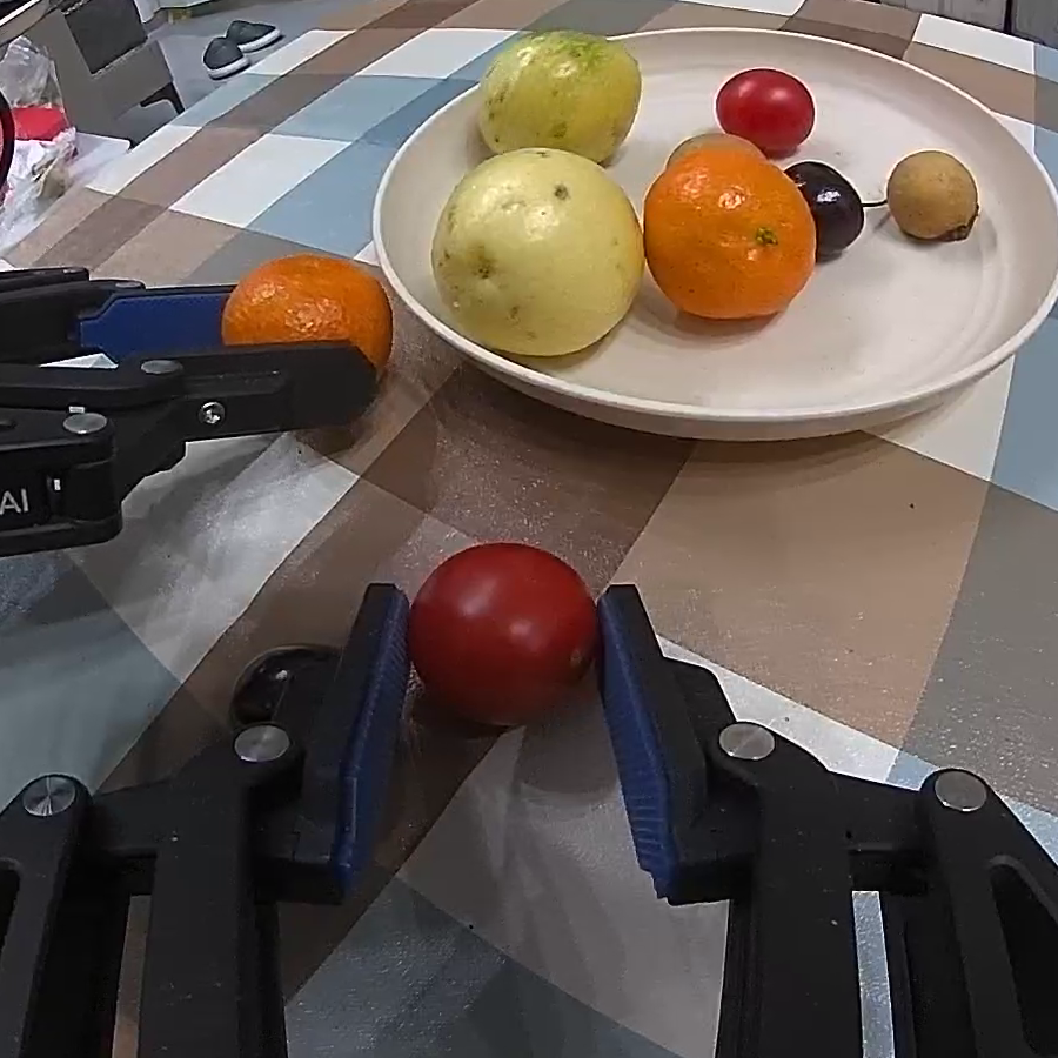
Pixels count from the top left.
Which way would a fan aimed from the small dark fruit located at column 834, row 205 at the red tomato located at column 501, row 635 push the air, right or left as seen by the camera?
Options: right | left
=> left
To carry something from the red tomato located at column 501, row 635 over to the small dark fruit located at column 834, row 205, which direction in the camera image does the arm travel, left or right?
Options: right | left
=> right
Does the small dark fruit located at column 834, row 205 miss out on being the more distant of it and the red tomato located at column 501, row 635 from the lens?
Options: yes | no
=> no
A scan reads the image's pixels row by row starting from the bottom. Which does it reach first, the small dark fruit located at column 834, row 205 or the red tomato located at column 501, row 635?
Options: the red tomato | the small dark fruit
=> the red tomato
